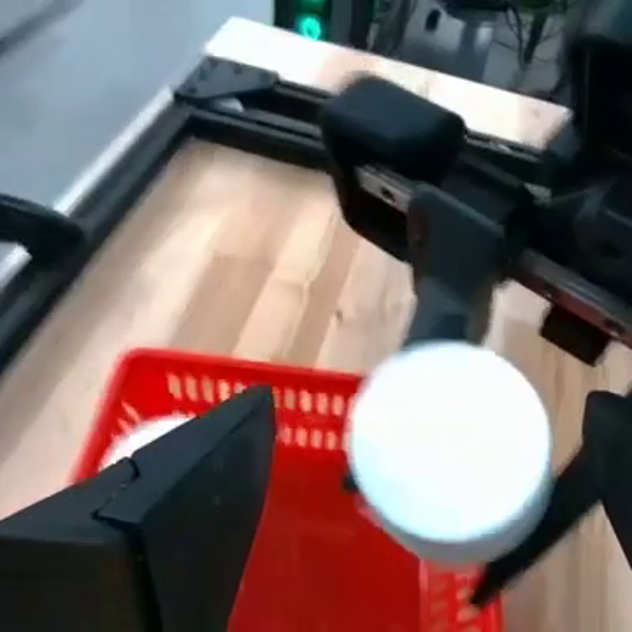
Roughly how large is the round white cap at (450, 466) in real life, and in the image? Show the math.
Real size ~ 3.8 cm
Opposite edges: (450, 343), (450, 562)
Size in pixels = 562 - 343 = 219 px
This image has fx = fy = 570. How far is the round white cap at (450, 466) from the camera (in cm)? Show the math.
Distance from the camera = focal length * real size / size in pixels = 570 * 3.8 / 219 = 9.9 cm
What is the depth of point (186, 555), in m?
0.070
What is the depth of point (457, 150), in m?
0.162
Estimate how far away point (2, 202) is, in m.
0.282
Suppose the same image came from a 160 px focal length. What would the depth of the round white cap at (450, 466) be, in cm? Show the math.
Distance from the camera = focal length * real size / size in pixels = 160 * 3.8 / 219 = 2.8 cm
